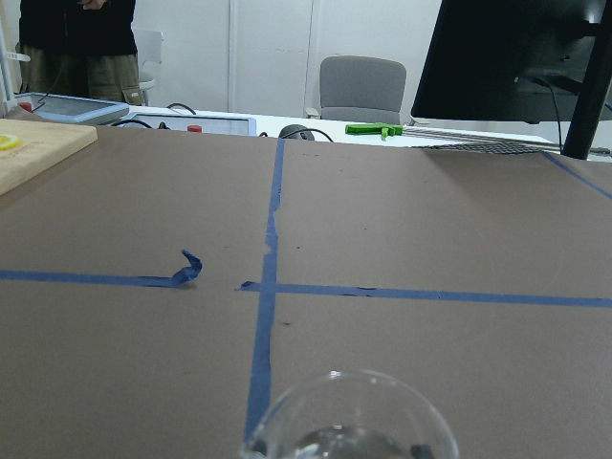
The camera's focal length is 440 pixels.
Q: Where along the depth axis is the spot at column 330, row 404, counting from the camera? Use meters. Digits only.
A: 0.205
Q: Where along the depth axis is the spot at column 361, row 101, counting from the camera? Use meters. Digits only.
A: 2.280
Q: Where along the depth axis is the spot at column 130, row 321, counting from the camera? Use meters. Digits only.
A: 0.248
Q: Where along the depth axis is the spot at column 329, row 214, counting from the camera? Use meters. Digits only.
A: 0.413
Q: Where along the depth axis is the spot at column 109, row 197, counting from the camera? Use meters. Digits only.
A: 0.403
Q: Where along the depth axis is the spot at column 368, row 76, counting from the camera? Use meters. Digits only.
A: 2.230
Q: Camera-to-spot at column 463, row 275 range? Use meters. Digits only.
A: 0.329
Q: Can you estimate how far the spot at column 463, row 275 is from the spot at column 109, row 197? Use meters. Digits only.
A: 0.312
